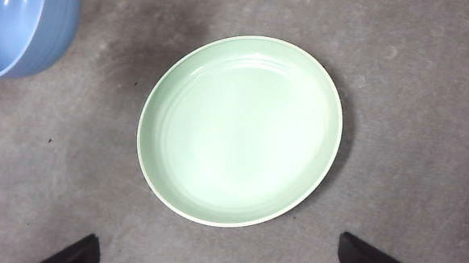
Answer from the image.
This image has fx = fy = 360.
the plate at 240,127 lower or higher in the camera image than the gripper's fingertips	Higher
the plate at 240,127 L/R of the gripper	Right
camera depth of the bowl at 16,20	34 cm
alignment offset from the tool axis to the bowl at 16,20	Left 19 cm, up 7 cm
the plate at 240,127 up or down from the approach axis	Down
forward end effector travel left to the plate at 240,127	25 cm
